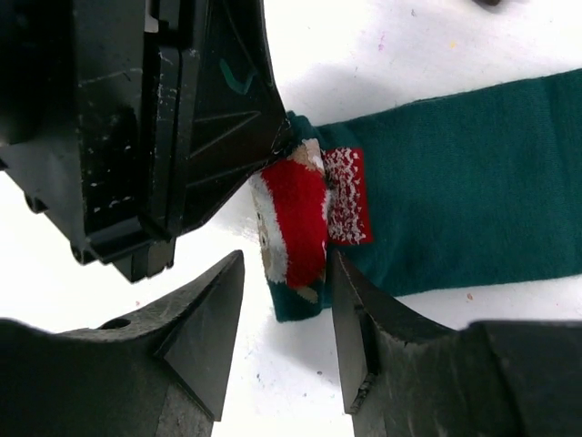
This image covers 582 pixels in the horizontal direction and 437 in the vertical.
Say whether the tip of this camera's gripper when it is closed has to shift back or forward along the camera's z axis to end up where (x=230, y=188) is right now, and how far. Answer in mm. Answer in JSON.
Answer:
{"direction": "back", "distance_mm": 31}

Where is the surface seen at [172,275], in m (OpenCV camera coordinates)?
(-0.066, 0.031, 0.186)

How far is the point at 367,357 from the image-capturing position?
0.068 m

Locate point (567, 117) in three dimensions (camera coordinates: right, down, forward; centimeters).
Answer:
(11.3, -4.1, 14.8)

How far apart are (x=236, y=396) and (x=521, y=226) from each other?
15.6 centimetres

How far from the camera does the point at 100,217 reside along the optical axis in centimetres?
6.5

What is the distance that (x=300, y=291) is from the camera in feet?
0.484

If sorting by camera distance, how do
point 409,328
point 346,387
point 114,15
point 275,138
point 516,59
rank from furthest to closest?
point 516,59
point 275,138
point 346,387
point 409,328
point 114,15

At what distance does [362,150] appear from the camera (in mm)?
154

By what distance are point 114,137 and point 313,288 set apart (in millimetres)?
103

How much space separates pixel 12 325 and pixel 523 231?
0.169 m

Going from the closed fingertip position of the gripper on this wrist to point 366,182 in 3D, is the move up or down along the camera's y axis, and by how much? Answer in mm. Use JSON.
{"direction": "up", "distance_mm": 33}

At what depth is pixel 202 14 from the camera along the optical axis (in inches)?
2.58

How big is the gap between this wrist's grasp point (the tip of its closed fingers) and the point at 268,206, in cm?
2.4

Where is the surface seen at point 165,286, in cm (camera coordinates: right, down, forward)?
(-6.9, 3.6, 18.7)

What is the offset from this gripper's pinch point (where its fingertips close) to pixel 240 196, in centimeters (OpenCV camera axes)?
(-2.4, -2.9, 3.0)

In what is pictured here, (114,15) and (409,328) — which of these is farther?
(409,328)

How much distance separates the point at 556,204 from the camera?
0.148 meters

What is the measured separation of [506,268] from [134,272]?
5.77 inches

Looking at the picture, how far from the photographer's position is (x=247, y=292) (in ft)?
0.588

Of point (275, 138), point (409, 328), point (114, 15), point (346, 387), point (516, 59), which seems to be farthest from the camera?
point (516, 59)

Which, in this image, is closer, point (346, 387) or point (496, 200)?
point (346, 387)

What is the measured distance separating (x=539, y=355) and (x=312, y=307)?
0.121 metres

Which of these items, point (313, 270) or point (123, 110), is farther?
point (313, 270)

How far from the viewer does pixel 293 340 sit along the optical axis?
0.175 meters

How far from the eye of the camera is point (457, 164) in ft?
0.501
